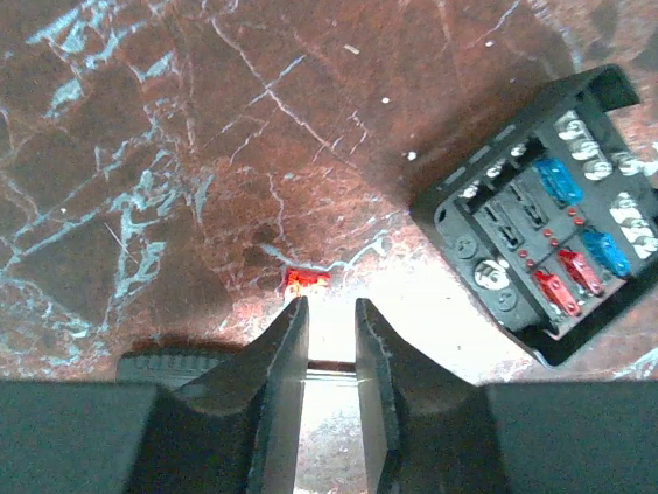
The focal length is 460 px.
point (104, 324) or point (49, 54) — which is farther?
point (104, 324)

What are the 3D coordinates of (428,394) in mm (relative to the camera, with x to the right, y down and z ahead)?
(16, 23, 72)

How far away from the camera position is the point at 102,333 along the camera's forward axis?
188mm

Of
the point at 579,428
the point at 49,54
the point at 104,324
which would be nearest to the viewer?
the point at 579,428

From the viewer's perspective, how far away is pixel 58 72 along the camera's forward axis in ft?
0.552

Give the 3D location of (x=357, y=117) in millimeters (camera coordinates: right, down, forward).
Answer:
(12, -52, 184)

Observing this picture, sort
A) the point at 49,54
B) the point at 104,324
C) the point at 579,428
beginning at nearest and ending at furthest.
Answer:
the point at 579,428 → the point at 49,54 → the point at 104,324

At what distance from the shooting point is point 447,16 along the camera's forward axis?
0.594 ft

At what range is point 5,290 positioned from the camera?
180 millimetres

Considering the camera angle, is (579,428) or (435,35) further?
(435,35)

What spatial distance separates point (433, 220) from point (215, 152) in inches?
3.47

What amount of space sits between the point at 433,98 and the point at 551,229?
7.0 cm

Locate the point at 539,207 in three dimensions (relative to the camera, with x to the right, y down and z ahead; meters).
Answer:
(0.081, -0.015, 0.174)

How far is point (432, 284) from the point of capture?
20.1cm

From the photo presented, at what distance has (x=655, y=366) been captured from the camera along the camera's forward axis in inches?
8.78

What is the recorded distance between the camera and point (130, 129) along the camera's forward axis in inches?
6.88

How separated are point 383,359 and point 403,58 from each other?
0.134 metres

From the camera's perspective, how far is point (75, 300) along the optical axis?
0.603 feet

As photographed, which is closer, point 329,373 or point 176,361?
point 176,361

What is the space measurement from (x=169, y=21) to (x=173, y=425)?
170mm

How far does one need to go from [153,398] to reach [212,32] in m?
0.168

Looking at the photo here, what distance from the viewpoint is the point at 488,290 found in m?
0.190

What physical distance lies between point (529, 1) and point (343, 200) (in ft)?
0.362
